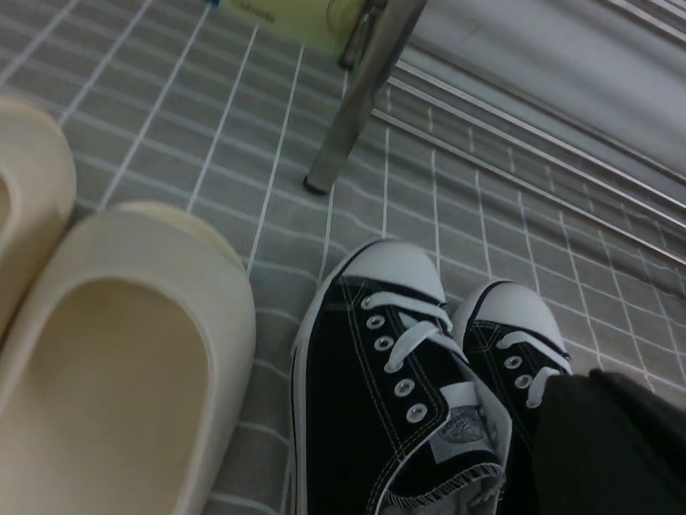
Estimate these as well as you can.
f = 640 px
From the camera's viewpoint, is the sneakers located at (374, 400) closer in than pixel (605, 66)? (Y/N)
Y.

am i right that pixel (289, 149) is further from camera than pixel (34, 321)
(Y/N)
Y.

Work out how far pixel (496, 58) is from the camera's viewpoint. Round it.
67 centimetres.

